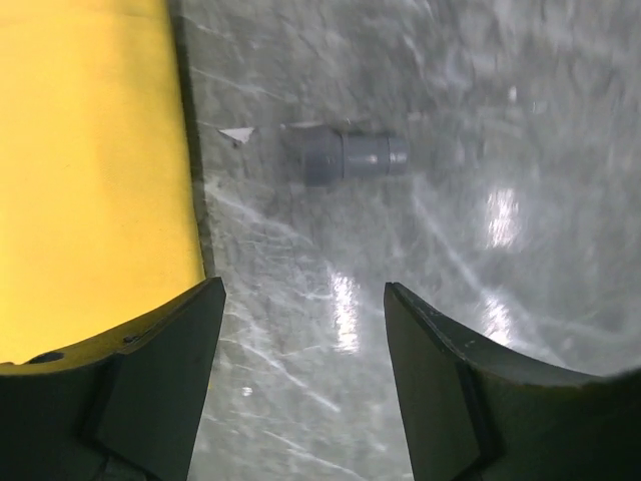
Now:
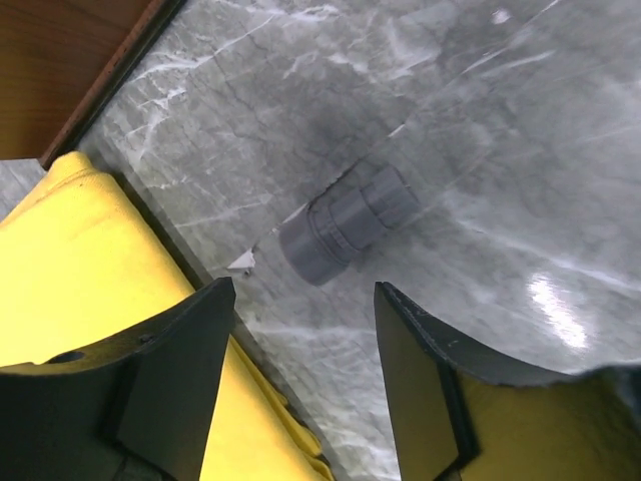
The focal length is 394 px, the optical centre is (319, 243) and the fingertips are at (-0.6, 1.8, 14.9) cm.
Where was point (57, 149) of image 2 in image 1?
out of view
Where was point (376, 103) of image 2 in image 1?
[413, 90]
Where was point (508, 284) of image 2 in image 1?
[417, 252]
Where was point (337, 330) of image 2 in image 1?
[282, 226]
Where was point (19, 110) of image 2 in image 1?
out of view
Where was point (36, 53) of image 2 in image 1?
out of view
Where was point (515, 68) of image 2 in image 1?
[500, 128]
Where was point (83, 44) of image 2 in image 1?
out of view
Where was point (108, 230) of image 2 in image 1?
[136, 29]
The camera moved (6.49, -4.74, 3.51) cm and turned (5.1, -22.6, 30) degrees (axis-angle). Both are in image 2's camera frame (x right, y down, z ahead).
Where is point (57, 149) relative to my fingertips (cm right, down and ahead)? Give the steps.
Match in image 1: out of view, so can't triangulate
Depth ≈ 23.0 cm
Right of the camera ≈ -15.5 cm
Down from the camera ≈ -5.5 cm
Offset = (right, down, depth) - fingertips = (-15.5, -5.5, 23.0) - (-0.6, 1.8, 14.9) = (-14.9, -7.3, 8.1) cm
Between the fingers? no
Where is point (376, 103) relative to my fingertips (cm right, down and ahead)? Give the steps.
Match in image 1: (413, 90)
Lens distortion: small
With the camera's turn undone = (413, 90) rotated by (-5.1, 22.6, -30) degrees = (490, 38)
Disparity in x = 490 - 376 = 114 px
Pixels from centre = 490 - 319 = 171 px
Depth = (focal length · move right - pixels from centre · move ahead) / disparity = (394 · 6.49 - 171 · 3.51) / 114 = (2557.06 - 600.21) / 114 = 1956.85 / 114 = 17.2 cm
Right of the camera = (x - centre x) · depth / focal length = (376 - 319) · 17.2 / 394 = 2.5 cm
Down from the camera = (y - centre y) · depth / focal length = (103 - 243) · 17.2 / 394 = -6.1 cm
Offset = (right, down, depth) - fingertips = (2.5, -6.1, 17.2) - (-0.6, 1.8, 14.9) = (3.1, -7.9, 2.3) cm
Between the fingers? no
